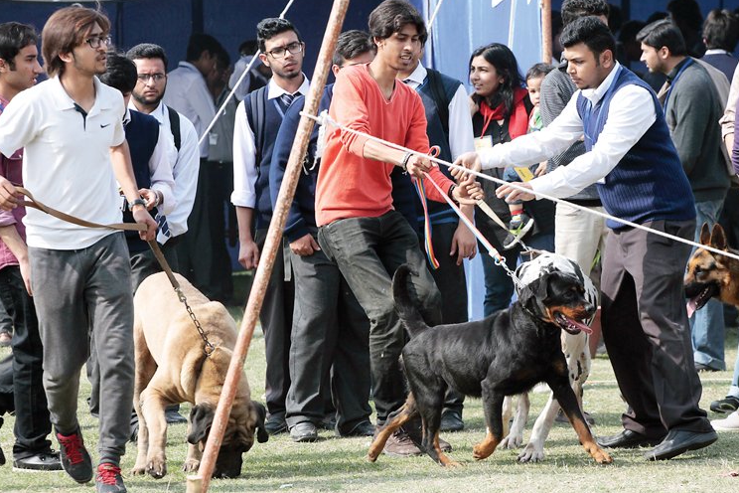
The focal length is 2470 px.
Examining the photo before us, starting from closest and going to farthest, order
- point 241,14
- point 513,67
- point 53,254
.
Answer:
point 53,254, point 513,67, point 241,14

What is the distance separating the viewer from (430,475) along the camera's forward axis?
11.1 m

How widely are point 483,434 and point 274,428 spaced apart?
1354mm

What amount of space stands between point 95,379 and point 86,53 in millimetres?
3988

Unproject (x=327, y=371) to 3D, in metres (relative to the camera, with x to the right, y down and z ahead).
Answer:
(-0.24, 0.70, 13.88)

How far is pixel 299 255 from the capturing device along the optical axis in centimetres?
1378

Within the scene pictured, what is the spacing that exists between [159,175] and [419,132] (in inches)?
78.8

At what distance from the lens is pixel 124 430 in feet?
34.4

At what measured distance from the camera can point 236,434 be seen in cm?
1112

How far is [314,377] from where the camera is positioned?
45.0 feet

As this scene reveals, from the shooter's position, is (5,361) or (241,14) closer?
(5,361)

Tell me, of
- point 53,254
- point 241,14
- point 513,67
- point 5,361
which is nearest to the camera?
point 53,254

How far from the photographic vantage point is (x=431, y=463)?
1178cm

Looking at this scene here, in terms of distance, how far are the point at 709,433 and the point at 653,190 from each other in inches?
46.1

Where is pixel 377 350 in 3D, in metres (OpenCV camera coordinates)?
(0.04, 0.52, 12.29)

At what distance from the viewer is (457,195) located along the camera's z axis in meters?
11.6

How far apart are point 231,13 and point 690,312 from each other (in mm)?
11694

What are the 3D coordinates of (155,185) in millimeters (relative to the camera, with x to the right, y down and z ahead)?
(-1198, -342, 13810)

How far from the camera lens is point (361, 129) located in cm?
1167

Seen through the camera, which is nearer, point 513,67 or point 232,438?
point 232,438

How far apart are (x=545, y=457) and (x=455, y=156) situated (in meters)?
2.48

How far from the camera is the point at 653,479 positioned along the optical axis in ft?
34.6

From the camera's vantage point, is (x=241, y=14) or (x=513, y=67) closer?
(x=513, y=67)
